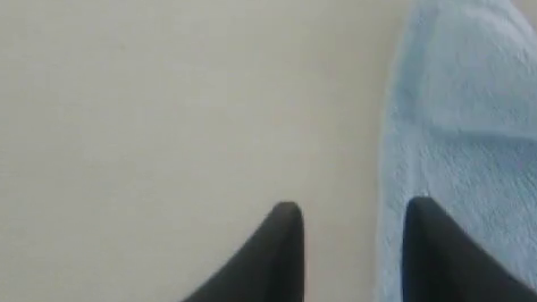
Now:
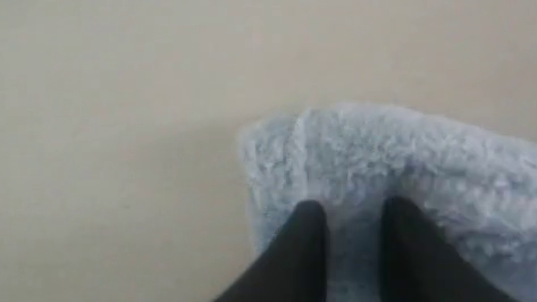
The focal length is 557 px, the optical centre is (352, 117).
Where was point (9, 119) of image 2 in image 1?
out of view
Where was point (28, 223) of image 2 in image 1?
out of view
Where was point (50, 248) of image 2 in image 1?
[251, 4]
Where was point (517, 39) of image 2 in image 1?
out of view
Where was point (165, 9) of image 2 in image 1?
out of view
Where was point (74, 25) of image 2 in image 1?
out of view
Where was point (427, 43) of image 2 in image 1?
out of view
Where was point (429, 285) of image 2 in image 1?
on the gripper
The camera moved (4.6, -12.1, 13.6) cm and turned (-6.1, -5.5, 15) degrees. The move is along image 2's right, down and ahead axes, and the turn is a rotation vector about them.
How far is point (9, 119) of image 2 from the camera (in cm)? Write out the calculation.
Match in image 1: out of view, so can't triangulate
Estimated depth ≈ 17.6 cm
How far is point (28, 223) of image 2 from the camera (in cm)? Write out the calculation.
Match in image 1: out of view, so can't triangulate
Estimated depth ≈ 17.2 cm
